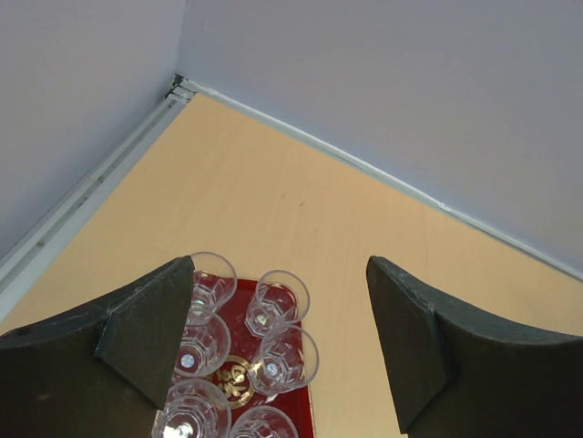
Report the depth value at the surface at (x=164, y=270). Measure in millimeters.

122

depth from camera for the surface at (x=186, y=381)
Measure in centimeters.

35.7

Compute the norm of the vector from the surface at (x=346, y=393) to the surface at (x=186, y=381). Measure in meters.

0.191

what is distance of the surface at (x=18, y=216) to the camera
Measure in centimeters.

40.2

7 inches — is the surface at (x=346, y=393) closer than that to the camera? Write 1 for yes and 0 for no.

0

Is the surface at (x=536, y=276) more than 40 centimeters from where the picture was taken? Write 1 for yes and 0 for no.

1

